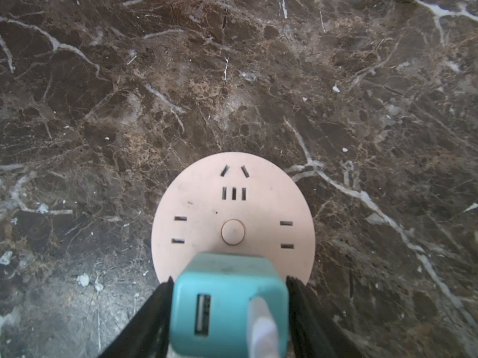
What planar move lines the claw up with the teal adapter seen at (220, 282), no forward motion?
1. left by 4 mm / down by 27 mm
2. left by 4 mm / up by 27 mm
2.

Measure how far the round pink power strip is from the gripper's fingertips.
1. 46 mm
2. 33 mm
1.

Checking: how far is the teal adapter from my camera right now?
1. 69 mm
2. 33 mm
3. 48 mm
1.

